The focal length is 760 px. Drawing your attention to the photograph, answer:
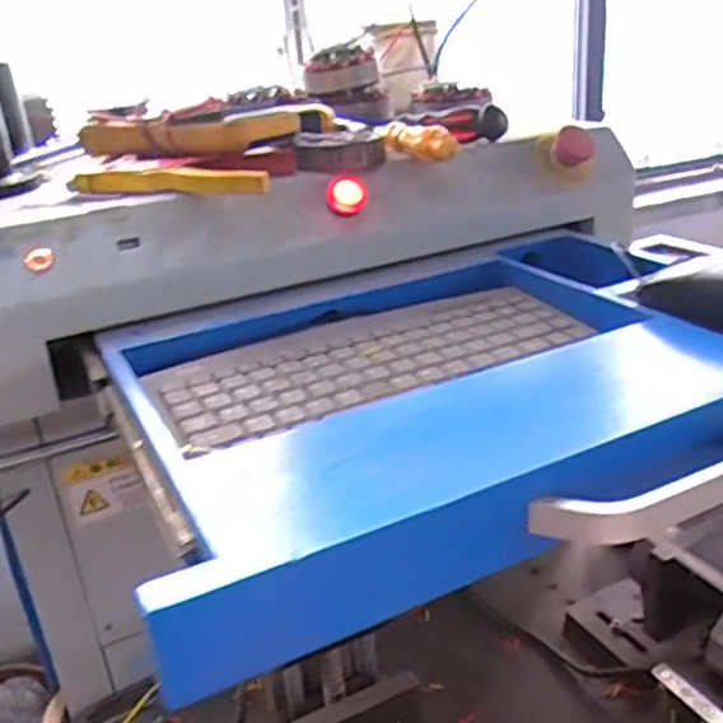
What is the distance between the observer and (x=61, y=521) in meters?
0.623

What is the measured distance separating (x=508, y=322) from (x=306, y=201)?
0.184 m

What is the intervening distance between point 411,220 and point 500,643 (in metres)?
0.408

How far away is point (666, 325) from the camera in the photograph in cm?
48.3

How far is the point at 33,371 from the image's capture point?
523 millimetres

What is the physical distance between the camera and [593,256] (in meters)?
0.643

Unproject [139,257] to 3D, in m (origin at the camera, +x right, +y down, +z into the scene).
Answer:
(-0.158, -0.074, 0.543)

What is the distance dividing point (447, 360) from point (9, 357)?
0.293m

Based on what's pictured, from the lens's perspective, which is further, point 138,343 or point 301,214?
point 301,214

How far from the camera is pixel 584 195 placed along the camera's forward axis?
0.701 m

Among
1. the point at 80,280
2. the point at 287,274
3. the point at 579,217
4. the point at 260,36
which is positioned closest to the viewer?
the point at 80,280

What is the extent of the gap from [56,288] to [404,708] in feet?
1.249

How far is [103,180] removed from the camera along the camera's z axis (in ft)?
1.905

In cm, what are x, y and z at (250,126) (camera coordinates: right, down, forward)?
(-8.6, -18.2, 59.4)

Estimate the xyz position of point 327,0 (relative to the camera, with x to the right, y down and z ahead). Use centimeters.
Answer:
(-4.8, -50.9, 107.9)

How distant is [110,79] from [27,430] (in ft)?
2.562

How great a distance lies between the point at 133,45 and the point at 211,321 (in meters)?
0.779

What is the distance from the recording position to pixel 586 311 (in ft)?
1.822

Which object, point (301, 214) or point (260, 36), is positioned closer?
point (301, 214)

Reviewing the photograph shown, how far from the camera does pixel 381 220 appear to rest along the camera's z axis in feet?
2.022

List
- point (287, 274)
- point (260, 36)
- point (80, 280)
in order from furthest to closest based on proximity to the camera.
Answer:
point (260, 36), point (287, 274), point (80, 280)

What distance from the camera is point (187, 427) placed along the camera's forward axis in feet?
1.452

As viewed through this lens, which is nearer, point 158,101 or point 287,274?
point 287,274
